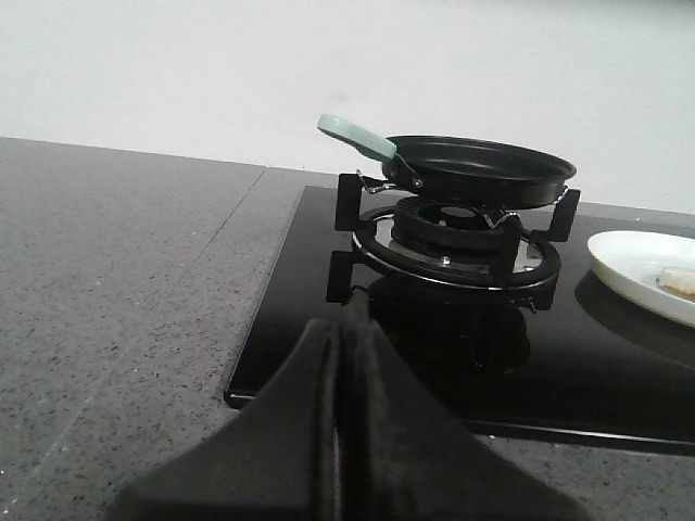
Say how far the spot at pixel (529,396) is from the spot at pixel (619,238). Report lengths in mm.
I'd say 279 millimeters.
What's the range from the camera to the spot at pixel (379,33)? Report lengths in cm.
It's 66.1 centimeters away.
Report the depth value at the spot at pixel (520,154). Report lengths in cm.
The camera is 49.6 centimeters from the spot at pixel (520,154).
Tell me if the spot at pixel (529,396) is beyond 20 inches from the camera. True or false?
False.
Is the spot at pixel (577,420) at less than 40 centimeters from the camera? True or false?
True.
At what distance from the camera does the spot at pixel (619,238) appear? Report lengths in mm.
Roughly 496 millimeters.
